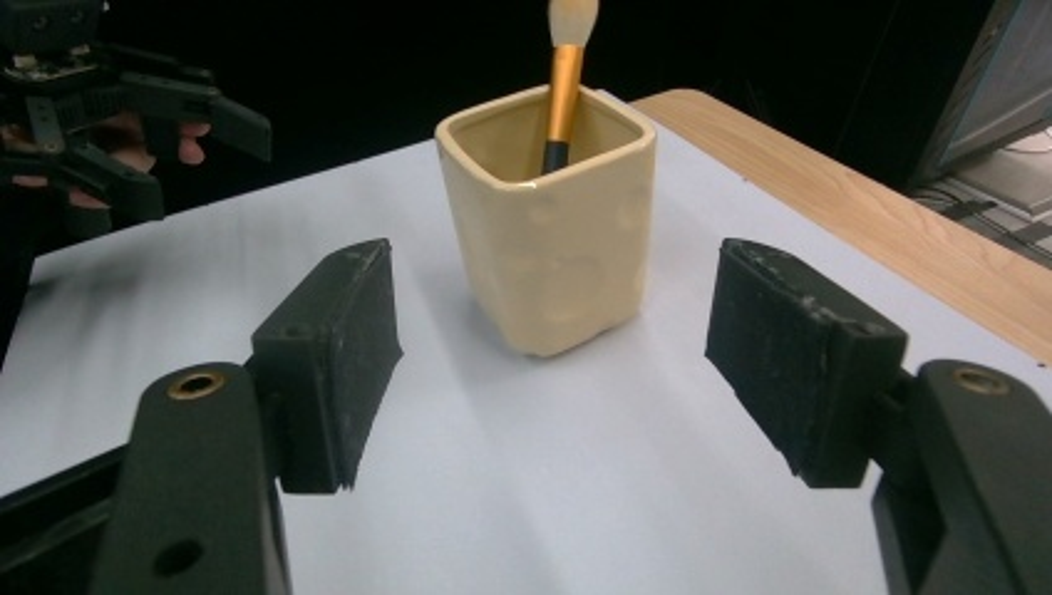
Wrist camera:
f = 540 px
how wide would u say the cup is
0.10 meters
Tell me the distance from the viewpoint to the makeup brush.
0.26 meters
From this vantage point, how far off is the cup?
0.23 meters
